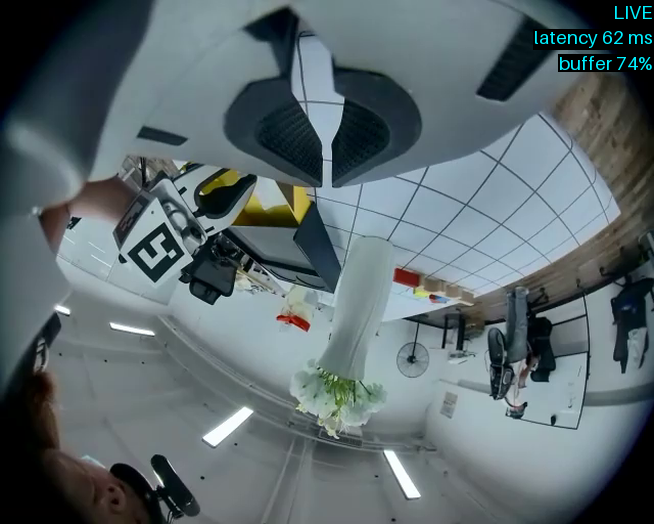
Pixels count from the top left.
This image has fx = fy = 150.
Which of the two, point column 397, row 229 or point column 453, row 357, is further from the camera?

point column 453, row 357

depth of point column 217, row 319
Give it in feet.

11.8 ft

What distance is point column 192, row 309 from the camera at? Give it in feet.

12.2 ft

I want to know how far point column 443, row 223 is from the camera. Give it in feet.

0.6 ft

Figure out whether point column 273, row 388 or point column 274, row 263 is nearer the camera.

point column 274, row 263

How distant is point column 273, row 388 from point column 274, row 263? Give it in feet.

13.5 ft

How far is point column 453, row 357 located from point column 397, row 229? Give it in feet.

11.4 ft

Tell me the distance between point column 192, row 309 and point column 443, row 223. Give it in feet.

18.6 ft

